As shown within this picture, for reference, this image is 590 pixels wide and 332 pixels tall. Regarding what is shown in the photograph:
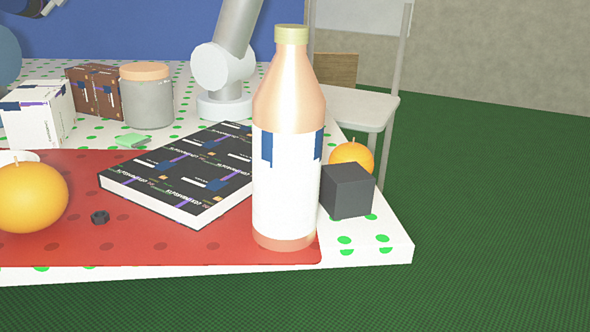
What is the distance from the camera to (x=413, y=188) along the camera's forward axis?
1.970 m

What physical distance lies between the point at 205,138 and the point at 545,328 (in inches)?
46.73

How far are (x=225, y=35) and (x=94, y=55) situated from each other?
0.629 m

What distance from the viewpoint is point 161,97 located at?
67.4cm

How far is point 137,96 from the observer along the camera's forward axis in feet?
2.159

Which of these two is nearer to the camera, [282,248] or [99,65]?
[282,248]

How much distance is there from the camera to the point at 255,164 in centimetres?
39.0

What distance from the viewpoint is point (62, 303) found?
1.229 metres

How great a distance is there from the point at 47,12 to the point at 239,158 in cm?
69.2

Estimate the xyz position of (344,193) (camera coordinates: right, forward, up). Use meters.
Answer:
(0.054, 0.459, -0.030)

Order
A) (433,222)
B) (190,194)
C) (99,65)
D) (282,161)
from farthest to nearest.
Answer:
(433,222), (99,65), (190,194), (282,161)

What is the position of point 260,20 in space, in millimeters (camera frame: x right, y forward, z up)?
(-96, 1146, 404)

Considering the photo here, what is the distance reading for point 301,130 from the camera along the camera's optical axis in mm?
358

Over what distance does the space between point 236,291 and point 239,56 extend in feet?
2.745

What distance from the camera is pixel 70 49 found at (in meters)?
1.114

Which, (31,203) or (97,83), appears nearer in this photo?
(31,203)

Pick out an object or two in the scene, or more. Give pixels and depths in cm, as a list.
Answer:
- bottle (287, 145): 36.2 cm
- plug (132, 140): 62.4 cm
- book (189, 176): 50.4 cm
- block (346, 190): 45.8 cm

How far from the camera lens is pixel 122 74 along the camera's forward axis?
25.85 inches
